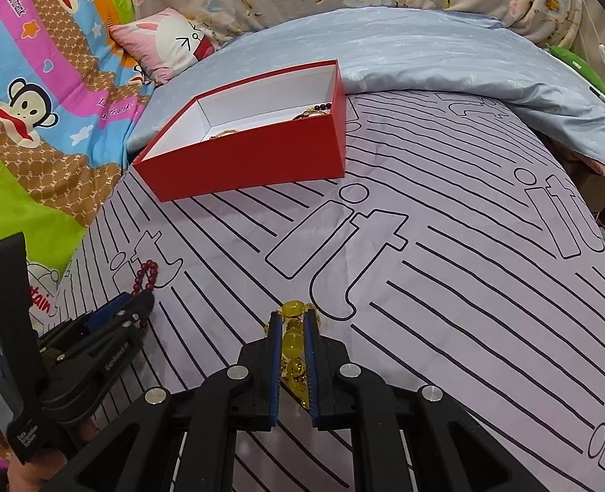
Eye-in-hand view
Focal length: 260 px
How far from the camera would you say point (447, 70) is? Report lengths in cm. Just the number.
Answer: 29.1
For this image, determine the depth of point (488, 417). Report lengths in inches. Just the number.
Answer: 3.9
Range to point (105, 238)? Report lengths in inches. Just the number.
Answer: 11.6
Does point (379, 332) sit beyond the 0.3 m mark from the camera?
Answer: no
